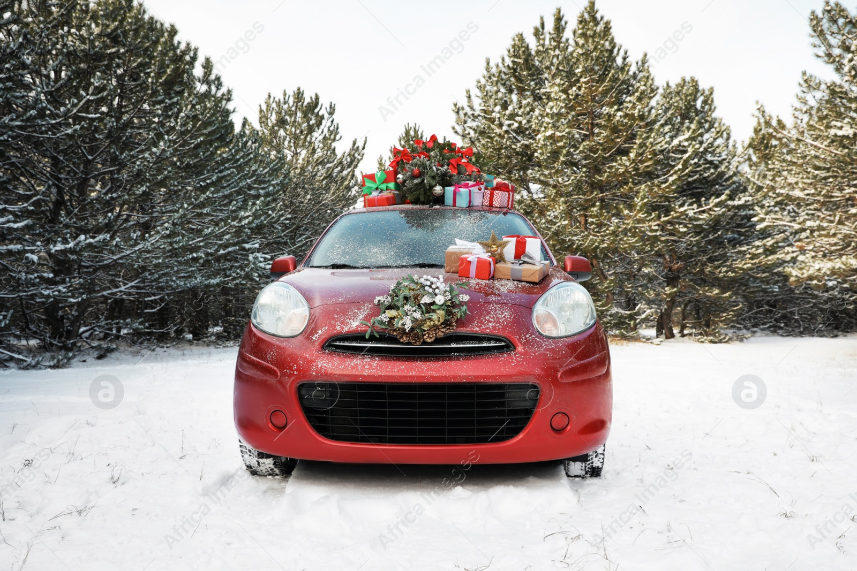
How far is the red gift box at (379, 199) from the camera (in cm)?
462.1
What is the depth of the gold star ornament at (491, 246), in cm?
319.1
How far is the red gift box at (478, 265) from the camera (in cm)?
302.7
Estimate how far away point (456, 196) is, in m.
4.367
